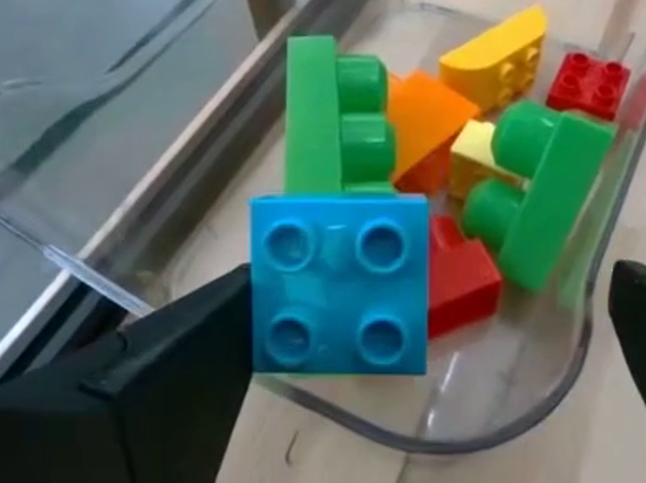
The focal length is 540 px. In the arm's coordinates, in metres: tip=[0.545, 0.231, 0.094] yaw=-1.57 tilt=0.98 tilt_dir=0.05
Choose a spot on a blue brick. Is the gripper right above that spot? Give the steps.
Blue brick: pixel (340, 286)
Going straight down, the gripper lands at: (442, 284)
Error right in the image ≈ -0.019 m
Error up in the image ≈ -0.006 m
Image right, in the arm's axes = (cos(yaw), sin(yaw)) = (cos(-1.57), sin(-1.57)) = (0.001, -1.000)
Image up, in the arm's axes = (-sin(yaw), cos(yaw)) = (1.000, 0.001)
Move = error right · image right + error up · image up = -0.019 · (0.001, -1.000) + (-0.006) · (1.000, 0.001) = (-0.006, 0.019) m
Target = tip + move = (0.545, 0.231) + (-0.006, 0.019) = (0.539, 0.250) m
Distance to move = √((-0.006)² + 0.019²) = 0.01992 m
Lined up (within 0.02 m)? 0.01992 < 0.02, so yes
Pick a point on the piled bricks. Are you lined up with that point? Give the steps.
Piled bricks: pixel (496, 151)
Going straight down, the gripper lands at: (442, 284)
Error right in the image ≈ 0.023 m
Error up in the image ≈ 0.076 m
Image right, in the arm's axes = (cos(yaw), sin(yaw)) = (cos(-1.57), sin(-1.57)) = (0.001, -1.000)
Image up, in the arm's axes = (-sin(yaw), cos(yaw)) = (1.000, 0.001)
Move = error right · image right + error up · image up = 0.023 · (0.001, -1.000) + 0.076 · (1.000, 0.001) = (0.076, -0.023) m
Target = tip + move = (0.545, 0.231) + (0.076, -0.023) = (0.621, 0.208) m
Distance to move = √(0.076² + (-0.023)²) = 0.079 m
Lined up (within 0.02 m)? 0.079 ≥ 0.02, so no
